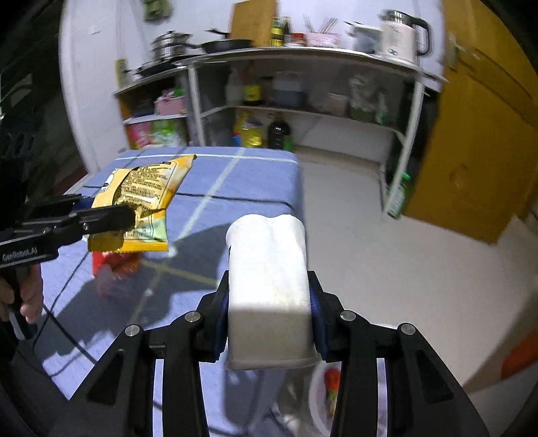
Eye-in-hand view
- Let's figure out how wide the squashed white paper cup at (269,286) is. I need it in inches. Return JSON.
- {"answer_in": 1.5}
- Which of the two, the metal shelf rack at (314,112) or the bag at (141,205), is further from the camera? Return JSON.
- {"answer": "metal shelf rack"}
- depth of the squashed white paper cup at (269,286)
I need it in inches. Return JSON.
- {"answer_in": 3.5}
